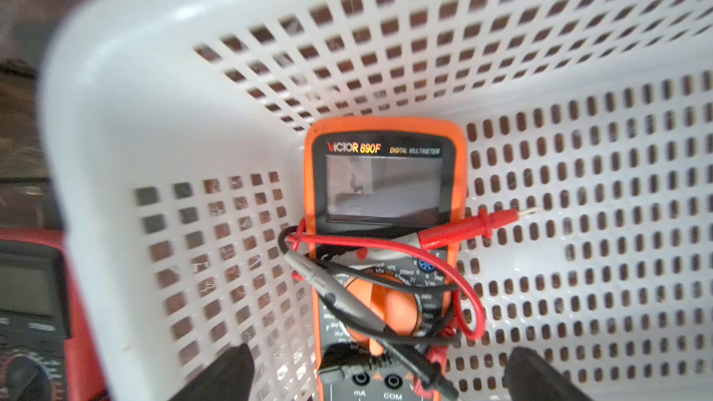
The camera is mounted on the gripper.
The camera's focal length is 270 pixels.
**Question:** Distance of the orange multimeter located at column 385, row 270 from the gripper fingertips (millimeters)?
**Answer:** 43

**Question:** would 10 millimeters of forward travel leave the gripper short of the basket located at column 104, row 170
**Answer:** yes

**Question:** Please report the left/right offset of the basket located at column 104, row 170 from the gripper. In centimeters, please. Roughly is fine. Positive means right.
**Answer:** -9

